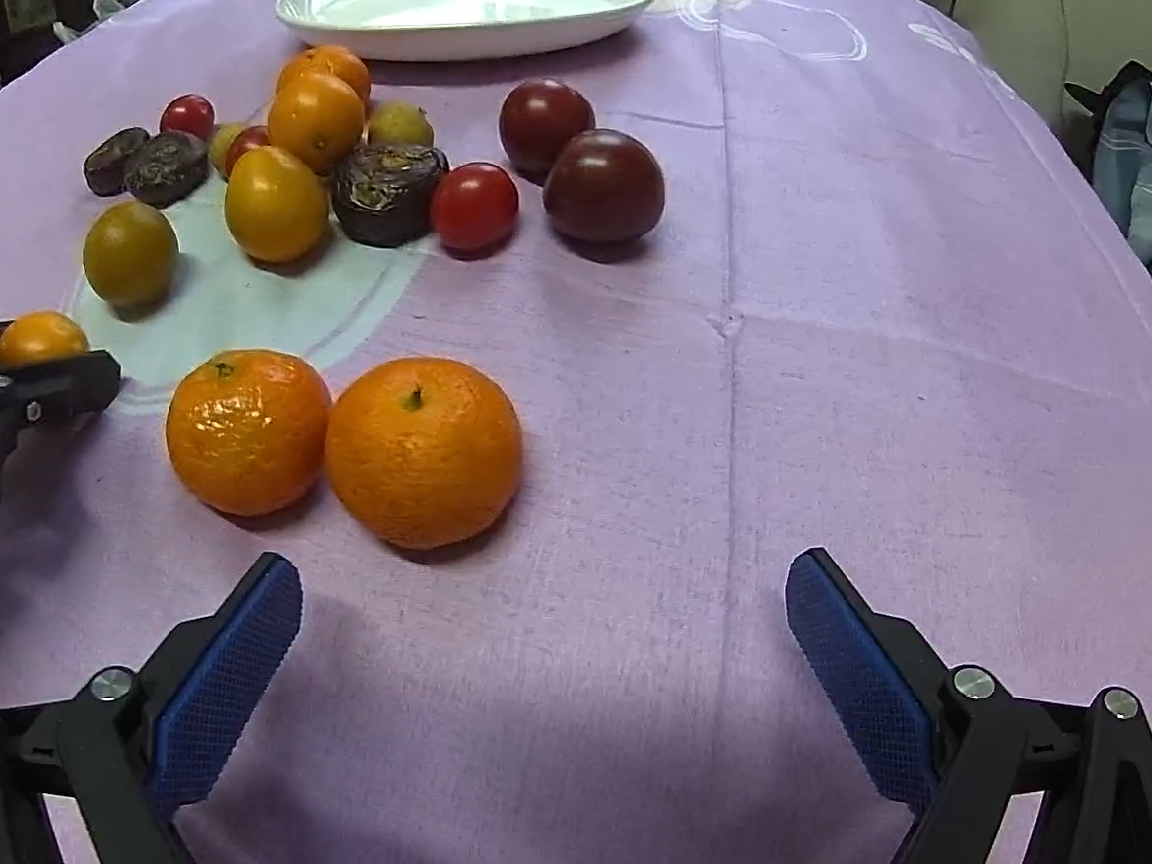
### Camera-wise, the white plate @ (446,1) or the red tomato @ (474,210), which is closer?
the red tomato

### how far is the dark brown fruit @ (605,183) from the red tomato @ (474,210) in real life
43 mm

### Before I do anything, I need to know how wide the dark brown fruit @ (605,183) is.
40 mm

### Measured side to side, is the red tomato @ (474,210) larger than 60 mm?
no

